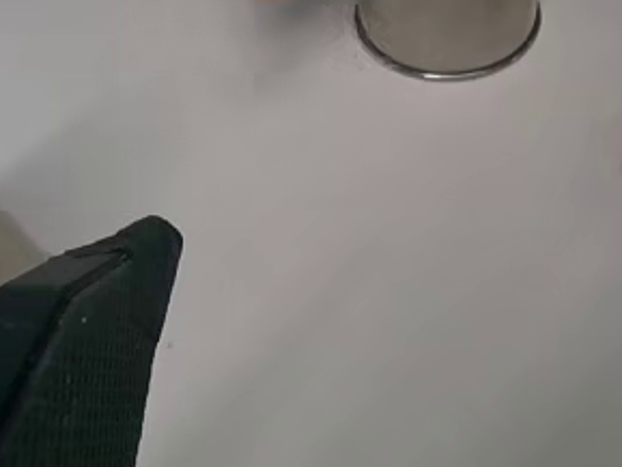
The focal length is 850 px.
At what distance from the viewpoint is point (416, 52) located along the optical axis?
0.845ft

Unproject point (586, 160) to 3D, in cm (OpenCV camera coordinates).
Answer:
(7.7, -2.0, 23.0)

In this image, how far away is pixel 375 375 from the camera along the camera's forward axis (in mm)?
201

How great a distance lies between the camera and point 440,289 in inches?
8.43

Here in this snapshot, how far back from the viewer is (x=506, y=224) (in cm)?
22.2

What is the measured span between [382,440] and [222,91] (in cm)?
12.2

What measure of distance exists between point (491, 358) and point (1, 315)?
0.143 meters

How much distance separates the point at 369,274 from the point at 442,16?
0.267 feet

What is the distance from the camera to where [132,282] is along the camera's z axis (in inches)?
3.59

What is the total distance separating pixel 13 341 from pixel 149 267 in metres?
0.027

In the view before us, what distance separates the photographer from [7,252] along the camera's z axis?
192 millimetres

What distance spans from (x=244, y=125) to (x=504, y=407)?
0.115 m

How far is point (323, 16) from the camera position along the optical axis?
277 mm

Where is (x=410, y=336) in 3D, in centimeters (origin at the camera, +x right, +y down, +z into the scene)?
(2.4, 2.5, 20.7)

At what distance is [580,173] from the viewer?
0.228 m

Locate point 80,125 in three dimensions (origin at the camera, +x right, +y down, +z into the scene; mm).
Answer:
(-68, -33, 260)

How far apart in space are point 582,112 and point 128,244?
0.179m

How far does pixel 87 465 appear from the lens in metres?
0.078
